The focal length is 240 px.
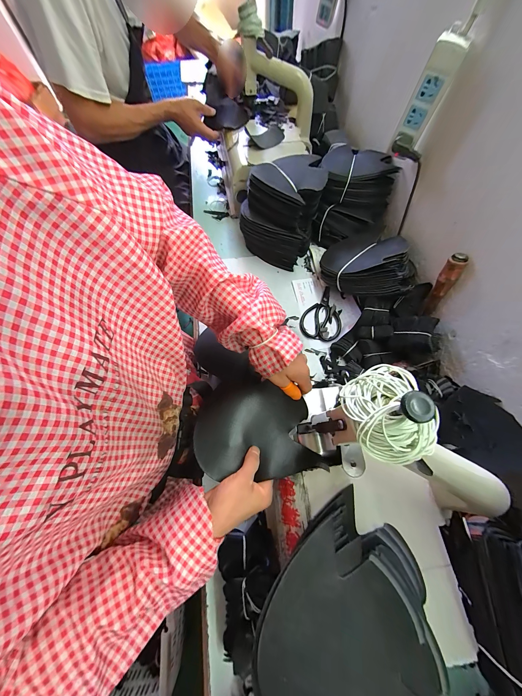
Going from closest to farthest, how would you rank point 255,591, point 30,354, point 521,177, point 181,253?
1. point 30,354
2. point 181,253
3. point 255,591
4. point 521,177

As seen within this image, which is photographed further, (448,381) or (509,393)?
(448,381)

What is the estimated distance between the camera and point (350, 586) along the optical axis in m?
0.271

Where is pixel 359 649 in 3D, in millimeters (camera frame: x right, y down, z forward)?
(103, 316, 253)

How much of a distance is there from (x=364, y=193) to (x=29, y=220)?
65.2 centimetres

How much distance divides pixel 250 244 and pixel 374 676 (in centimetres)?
76.2

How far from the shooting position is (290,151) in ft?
2.125

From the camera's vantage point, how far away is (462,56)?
15.29 inches

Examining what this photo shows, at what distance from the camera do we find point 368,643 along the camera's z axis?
0.834 feet

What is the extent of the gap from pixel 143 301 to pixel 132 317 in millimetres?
22

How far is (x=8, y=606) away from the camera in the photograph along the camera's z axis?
18.5 centimetres

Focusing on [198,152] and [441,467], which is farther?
[198,152]

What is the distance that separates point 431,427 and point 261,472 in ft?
0.728

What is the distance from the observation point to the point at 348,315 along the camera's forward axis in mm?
617

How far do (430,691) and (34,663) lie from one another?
371 millimetres

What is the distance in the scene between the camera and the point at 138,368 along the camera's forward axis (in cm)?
28.5

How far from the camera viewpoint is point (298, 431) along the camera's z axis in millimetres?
382

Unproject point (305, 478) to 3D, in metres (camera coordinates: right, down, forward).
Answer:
(0.065, 0.191, 0.353)

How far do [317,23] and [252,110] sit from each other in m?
0.366

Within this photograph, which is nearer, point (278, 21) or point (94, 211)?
point (94, 211)

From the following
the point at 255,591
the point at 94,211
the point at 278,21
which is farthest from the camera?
the point at 278,21

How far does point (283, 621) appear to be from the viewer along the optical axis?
0.262 m

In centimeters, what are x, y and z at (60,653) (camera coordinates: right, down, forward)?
(-17.4, 26.6, 20.9)
